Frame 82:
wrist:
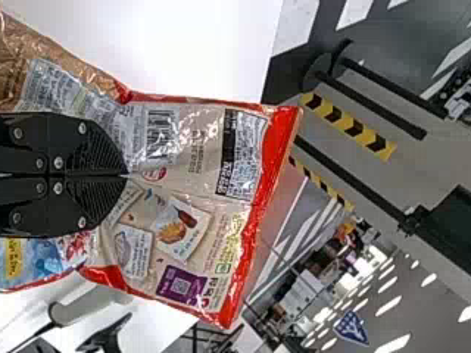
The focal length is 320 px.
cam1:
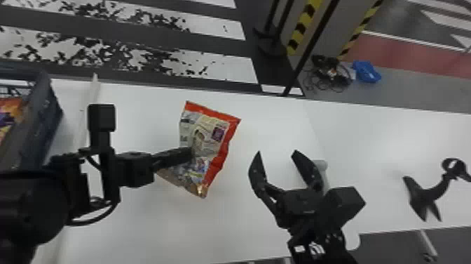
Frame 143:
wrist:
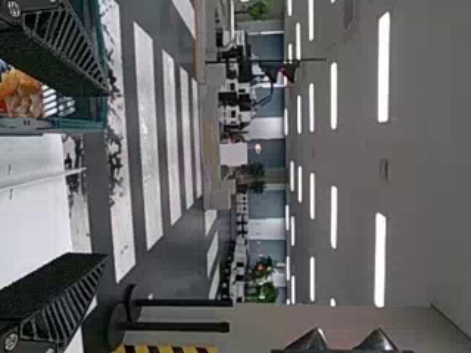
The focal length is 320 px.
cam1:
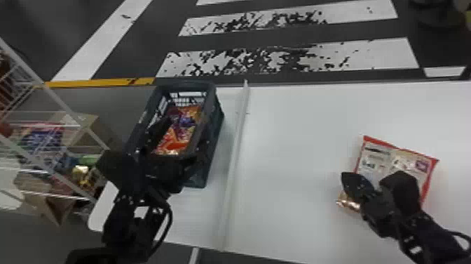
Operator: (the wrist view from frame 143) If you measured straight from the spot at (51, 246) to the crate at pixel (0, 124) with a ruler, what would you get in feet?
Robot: 1.1 ft
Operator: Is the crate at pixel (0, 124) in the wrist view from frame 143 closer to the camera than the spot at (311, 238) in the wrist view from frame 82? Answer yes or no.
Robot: yes
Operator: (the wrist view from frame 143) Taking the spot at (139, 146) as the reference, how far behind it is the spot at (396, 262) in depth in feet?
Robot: 2.2 ft
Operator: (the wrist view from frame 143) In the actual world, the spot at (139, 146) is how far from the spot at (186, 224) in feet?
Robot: 7.3 ft
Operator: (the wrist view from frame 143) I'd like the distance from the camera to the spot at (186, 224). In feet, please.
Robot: 16.4 ft
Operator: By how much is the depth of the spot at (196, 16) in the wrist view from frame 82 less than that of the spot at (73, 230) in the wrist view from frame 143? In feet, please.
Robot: 4.9 ft
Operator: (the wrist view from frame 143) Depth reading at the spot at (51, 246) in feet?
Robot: 1.8 ft
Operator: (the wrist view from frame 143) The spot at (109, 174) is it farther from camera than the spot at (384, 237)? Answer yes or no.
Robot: no
